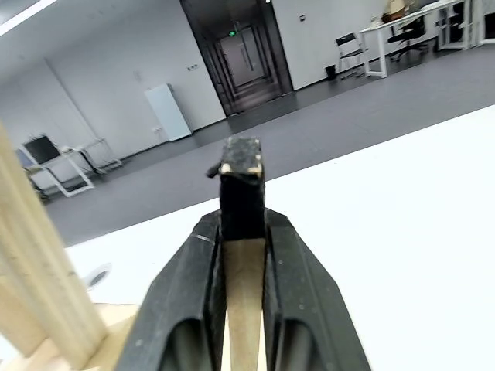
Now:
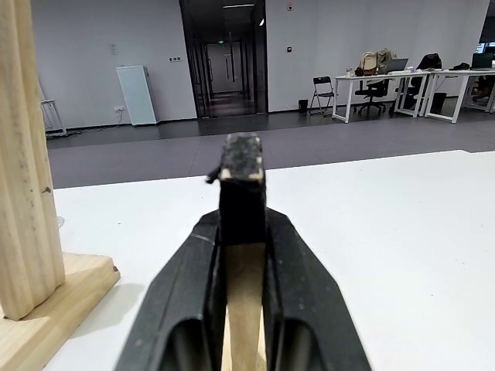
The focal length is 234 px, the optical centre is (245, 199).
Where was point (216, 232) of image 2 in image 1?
on the gripper
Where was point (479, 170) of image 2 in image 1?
out of view
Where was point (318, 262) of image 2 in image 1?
on the gripper
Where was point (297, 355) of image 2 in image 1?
on the gripper
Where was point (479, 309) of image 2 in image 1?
out of view
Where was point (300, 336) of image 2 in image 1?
on the gripper
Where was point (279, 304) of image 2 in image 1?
on the gripper
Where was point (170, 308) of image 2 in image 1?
on the gripper
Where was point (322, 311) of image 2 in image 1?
on the gripper
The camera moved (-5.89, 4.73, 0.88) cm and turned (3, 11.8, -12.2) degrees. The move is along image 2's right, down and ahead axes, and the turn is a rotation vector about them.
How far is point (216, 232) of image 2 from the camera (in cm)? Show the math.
Match in image 1: it moves with the camera, so can't triangulate
Estimated depth ≈ 6.9 cm
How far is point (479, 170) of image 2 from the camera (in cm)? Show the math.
Match in image 1: out of view, so can't triangulate
Estimated depth ≈ 38.9 cm
